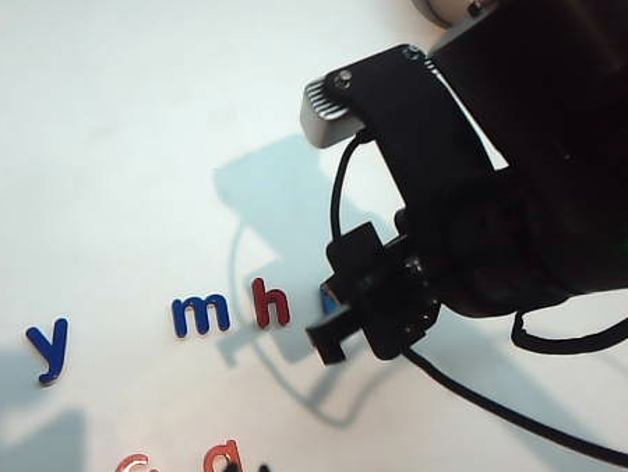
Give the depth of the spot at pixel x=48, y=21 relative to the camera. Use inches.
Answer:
About 17.0 inches from the camera.
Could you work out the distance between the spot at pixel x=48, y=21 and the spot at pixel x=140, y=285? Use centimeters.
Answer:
About 19.6 centimeters apart.
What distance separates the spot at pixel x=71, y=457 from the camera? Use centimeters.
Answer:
Somewhere near 35.2 centimeters.
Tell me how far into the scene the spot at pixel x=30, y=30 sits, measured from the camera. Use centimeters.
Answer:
Estimated at 42.6 centimeters.
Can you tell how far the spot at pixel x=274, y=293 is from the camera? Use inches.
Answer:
Depth: 16.3 inches.
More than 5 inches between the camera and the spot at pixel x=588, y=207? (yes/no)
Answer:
Yes
